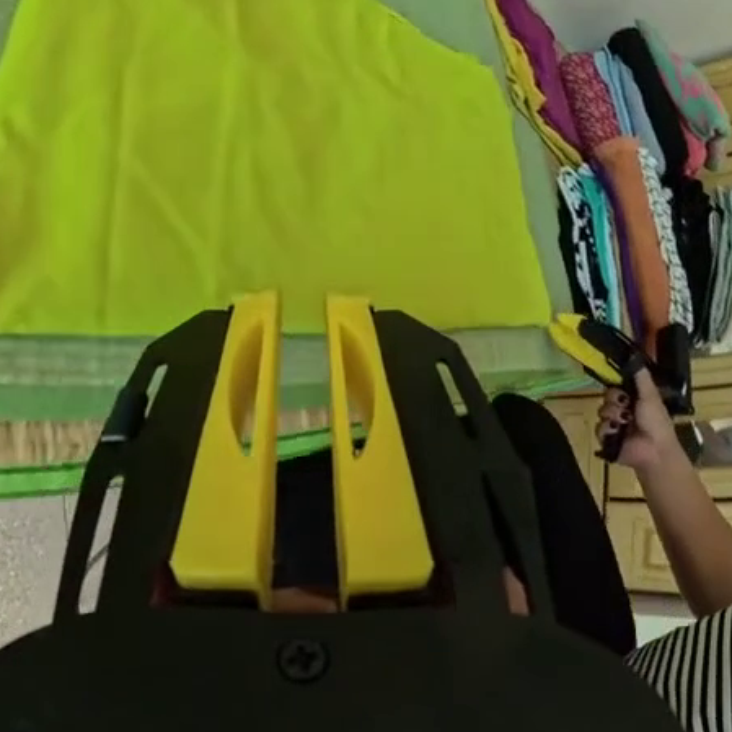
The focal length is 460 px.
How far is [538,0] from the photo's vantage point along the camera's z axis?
3.227 ft

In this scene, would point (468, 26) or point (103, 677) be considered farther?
point (468, 26)

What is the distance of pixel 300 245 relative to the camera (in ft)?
0.96

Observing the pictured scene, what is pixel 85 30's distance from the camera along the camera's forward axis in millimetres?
174

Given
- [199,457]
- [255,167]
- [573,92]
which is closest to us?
[199,457]

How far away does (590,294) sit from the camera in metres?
0.80

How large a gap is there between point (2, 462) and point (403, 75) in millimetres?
474

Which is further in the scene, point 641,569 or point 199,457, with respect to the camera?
point 641,569

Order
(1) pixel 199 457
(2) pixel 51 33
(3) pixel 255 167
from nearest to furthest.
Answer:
(1) pixel 199 457
(2) pixel 51 33
(3) pixel 255 167

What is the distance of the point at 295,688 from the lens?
0.157ft

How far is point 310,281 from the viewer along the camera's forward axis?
0.30m

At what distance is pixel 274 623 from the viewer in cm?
5.4

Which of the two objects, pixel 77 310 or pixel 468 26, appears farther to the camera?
pixel 468 26

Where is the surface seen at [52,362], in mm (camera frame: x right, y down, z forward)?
(-140, 2, 176)

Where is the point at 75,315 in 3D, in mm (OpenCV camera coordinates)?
(-134, -21, 183)

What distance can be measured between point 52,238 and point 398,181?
0.964 ft

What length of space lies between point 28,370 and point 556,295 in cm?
73.4

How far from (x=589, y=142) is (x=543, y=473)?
957 millimetres

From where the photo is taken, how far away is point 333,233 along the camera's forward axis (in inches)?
12.56

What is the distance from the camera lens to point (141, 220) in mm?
210

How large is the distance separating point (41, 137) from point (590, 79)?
1.30 m

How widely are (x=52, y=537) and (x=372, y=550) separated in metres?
0.80

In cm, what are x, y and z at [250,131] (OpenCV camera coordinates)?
(-7.3, -15.3, 26.7)
